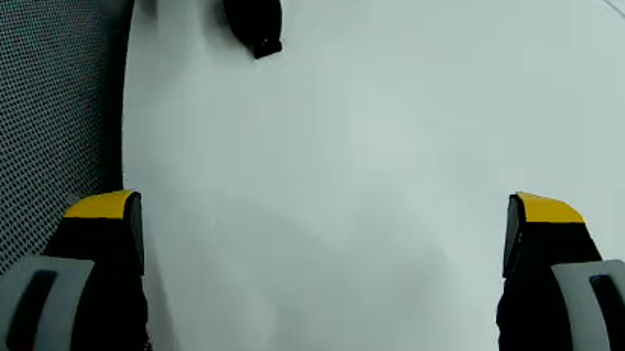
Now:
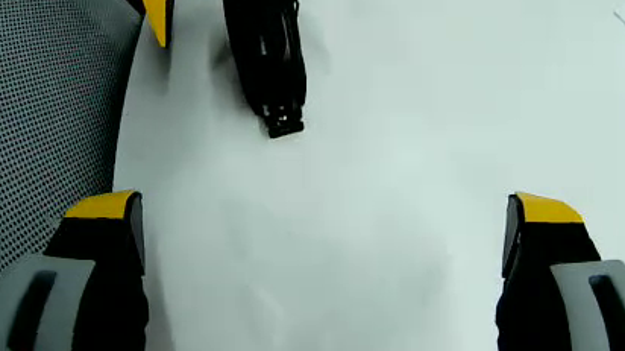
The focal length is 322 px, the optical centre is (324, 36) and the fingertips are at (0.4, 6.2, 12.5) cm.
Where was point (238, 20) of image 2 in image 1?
out of view
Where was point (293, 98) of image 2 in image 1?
[272, 22]
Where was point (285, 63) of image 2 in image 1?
out of view
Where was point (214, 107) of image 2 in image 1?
[207, 37]
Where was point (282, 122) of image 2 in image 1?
[265, 43]
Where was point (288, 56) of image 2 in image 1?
out of view
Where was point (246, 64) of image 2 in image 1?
out of view
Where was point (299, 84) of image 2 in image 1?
[277, 16]
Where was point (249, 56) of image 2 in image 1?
out of view
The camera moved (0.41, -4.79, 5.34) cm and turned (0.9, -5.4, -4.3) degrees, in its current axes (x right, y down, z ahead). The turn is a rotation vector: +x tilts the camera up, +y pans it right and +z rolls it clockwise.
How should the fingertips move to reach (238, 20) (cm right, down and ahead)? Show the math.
In image 1: out of view, so can't triangulate
Depth by eye ≈ 19.6 cm
Right of the camera ≈ -5.4 cm
Down from the camera ≈ -1.0 cm
From the fingertips = (right, down, depth) − fingertips = (-5.4, -1.0, 19.6) − (0.4, 6.2, 12.5) = (-5.8, -7.2, 7.1) cm
Between the fingers? no
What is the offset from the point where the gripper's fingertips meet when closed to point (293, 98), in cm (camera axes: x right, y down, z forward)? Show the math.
In image 1: (272, 22)
Lens distortion: small
With the camera's turn undone = (272, 22) rotated by (-0.9, 5.4, 4.3) degrees = (304, 24)
Disparity in y = 24 − 98 = -74 px
Pixels from centre = 24 − 36 = -12 px
Depth = (focal length × move down − pixels from centre × move ahead) ÷ disparity = (322 × (-4.79) − (-12) × 5.34) ÷ (-74) = (-1542.38 − (-64.08)) ÷ (-74) = -1478.3 ÷ (-74) = 20.0 cm
Right of the camera = (x − centre x) × depth ÷ focal length = (293 − 324) × 20.0 ÷ 322 = -1.9 cm
Down from the camera = (y − centre y) × depth ÷ focal length = (98 − 36) × 20.0 ÷ 322 = 3.9 cm
From the fingertips = (right, down, depth) − fingertips = (-1.9, 3.9, 20.0) − (0.4, 6.2, 12.5) = (-2.3, -2.3, 7.5) cm
Between the fingers? no
